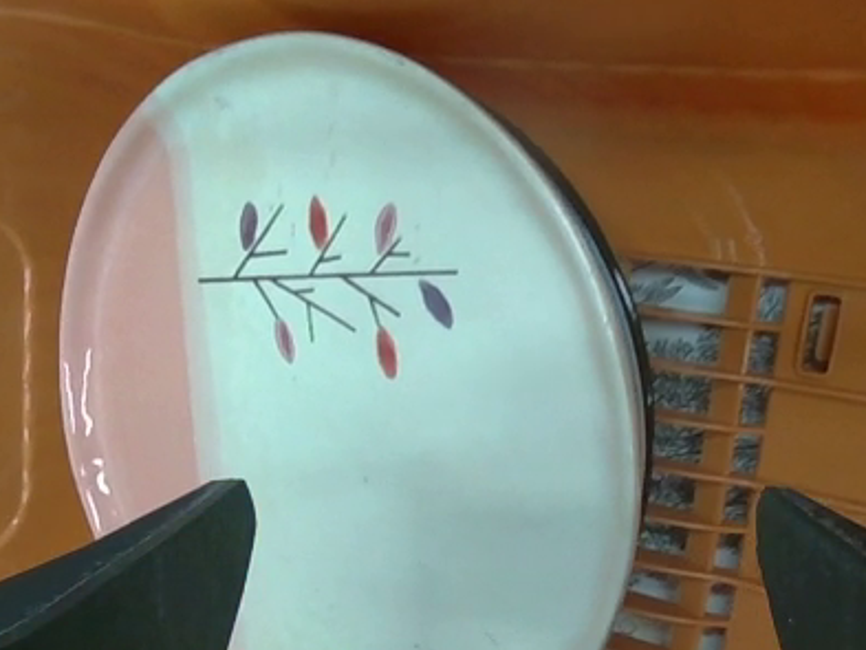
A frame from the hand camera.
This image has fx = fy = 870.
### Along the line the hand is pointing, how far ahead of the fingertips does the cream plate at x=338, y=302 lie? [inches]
Approximately 3.3 inches.

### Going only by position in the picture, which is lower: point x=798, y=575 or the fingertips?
In the picture, point x=798, y=575 appears lower than the fingertips.

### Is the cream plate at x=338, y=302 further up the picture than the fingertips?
Yes.

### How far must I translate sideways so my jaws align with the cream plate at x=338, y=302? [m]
Roughly 0.044 metres left.

